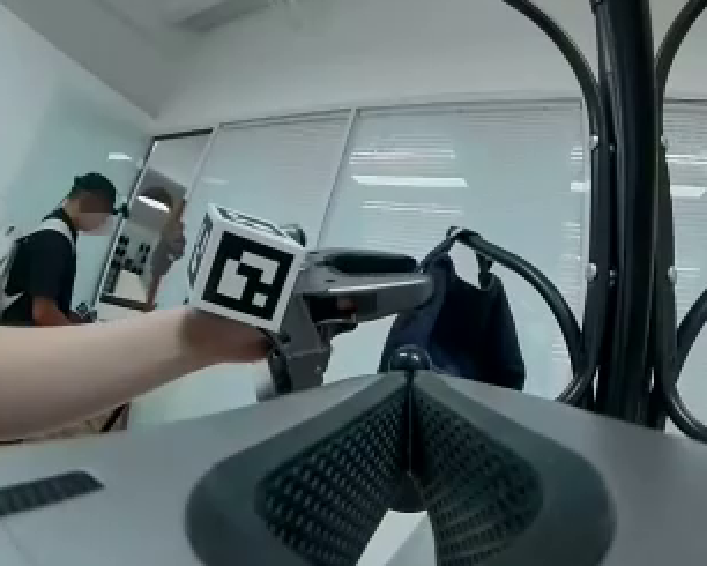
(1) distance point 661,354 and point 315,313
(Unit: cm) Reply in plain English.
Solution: The distance of point 661,354 from point 315,313 is about 23.4 centimeters.
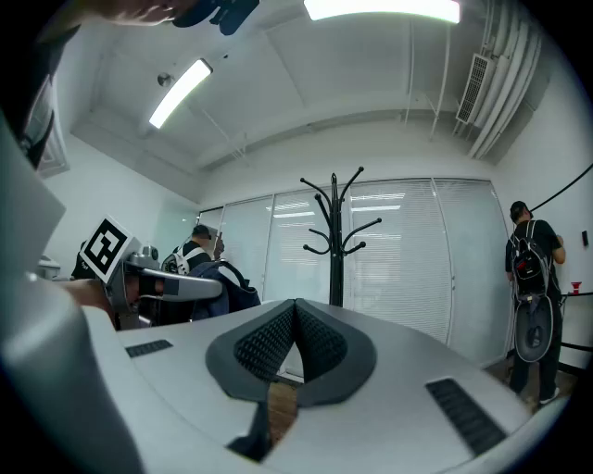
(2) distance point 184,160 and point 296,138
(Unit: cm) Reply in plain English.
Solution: The distance of point 184,160 from point 296,138 is about 248.9 centimeters.
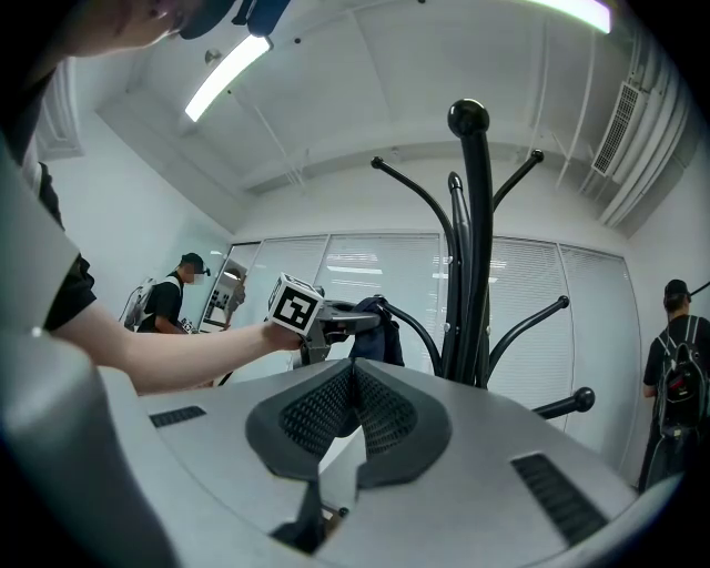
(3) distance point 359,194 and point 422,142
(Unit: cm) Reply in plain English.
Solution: The distance of point 359,194 from point 422,142 is about 90.9 centimeters.
